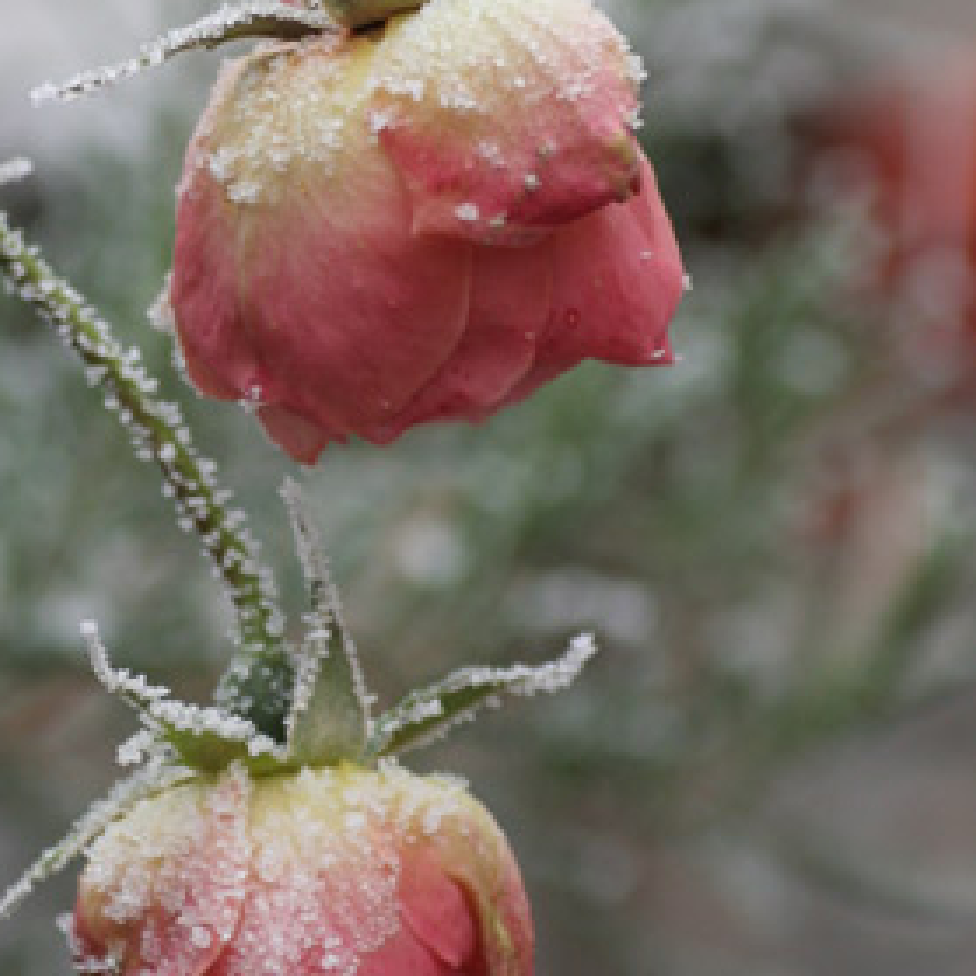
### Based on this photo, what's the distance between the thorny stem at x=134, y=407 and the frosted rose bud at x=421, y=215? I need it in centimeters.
3.0

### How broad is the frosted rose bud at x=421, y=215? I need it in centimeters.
3.6

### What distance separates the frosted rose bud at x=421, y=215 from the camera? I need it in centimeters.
23.1

